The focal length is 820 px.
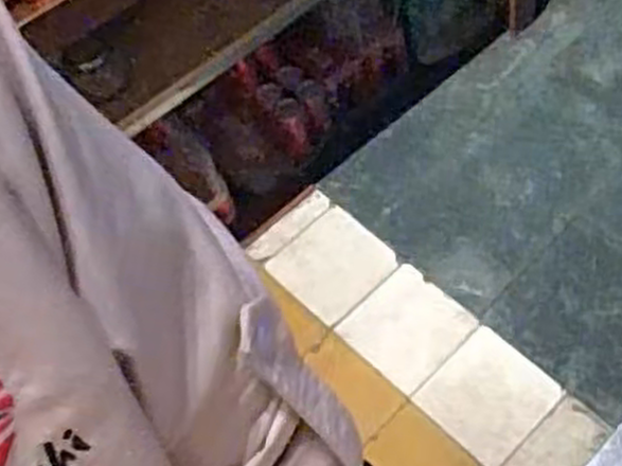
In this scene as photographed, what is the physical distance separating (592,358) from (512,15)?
2.608ft

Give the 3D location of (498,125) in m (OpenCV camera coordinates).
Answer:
(0.384, -0.220, 1.636)

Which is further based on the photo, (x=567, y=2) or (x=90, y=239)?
(x=567, y=2)

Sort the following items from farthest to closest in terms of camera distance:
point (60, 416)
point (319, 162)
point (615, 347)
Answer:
point (319, 162) > point (615, 347) > point (60, 416)

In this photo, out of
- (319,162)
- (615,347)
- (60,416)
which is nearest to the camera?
(60,416)

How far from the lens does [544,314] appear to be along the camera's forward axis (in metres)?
1.401

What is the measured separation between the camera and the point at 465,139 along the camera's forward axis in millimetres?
1629

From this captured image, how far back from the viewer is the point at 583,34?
1706 millimetres

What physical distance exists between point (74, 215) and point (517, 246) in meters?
1.350

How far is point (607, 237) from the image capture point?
4.805ft

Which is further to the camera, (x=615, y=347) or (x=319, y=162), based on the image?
(x=319, y=162)

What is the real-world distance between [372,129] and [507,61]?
336mm

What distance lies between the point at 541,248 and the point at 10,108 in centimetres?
137.2

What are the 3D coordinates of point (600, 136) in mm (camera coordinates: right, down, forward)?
(578, -195, 1574)

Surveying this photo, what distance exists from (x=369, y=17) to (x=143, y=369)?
142.1 centimetres

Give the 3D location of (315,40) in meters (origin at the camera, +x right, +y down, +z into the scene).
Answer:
(0.014, -0.360, 1.567)

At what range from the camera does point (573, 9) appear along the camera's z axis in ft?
5.642

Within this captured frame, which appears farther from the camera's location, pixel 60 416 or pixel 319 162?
pixel 319 162

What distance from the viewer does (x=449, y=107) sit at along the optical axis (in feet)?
5.492

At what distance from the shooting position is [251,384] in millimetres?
273

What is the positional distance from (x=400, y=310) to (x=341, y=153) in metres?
0.368

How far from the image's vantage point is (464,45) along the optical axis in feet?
5.650

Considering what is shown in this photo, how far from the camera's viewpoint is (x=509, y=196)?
1537mm
